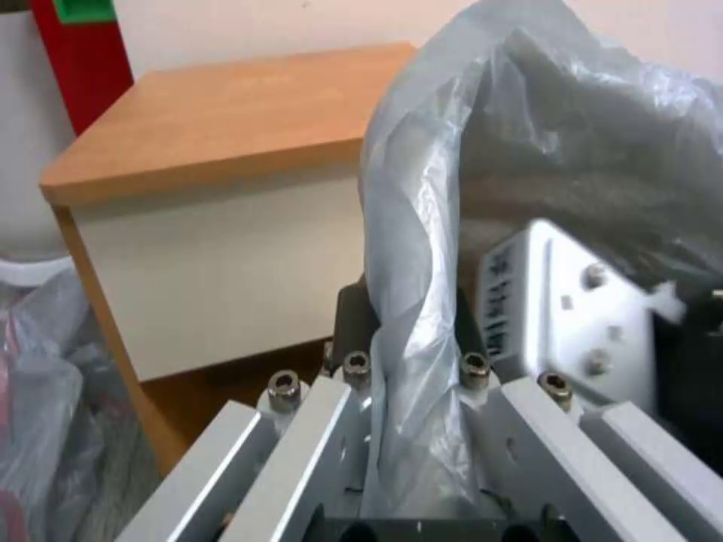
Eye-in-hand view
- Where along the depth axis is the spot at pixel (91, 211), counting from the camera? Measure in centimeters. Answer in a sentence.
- The camera is separated from the spot at pixel (91, 211) by 27.5 cm.
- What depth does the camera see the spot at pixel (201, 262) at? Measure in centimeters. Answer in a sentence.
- The spot at pixel (201, 262) has a depth from the camera of 31.4 cm.
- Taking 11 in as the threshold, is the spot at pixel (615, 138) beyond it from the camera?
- no
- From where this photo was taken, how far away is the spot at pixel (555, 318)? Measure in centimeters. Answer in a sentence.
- From the viewpoint of this photo, the spot at pixel (555, 318) is 10.5 cm away.
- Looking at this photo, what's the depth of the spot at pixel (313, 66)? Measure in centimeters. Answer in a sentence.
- The spot at pixel (313, 66) appears at a camera distance of 48.3 cm.
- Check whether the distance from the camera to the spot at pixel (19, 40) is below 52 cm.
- no
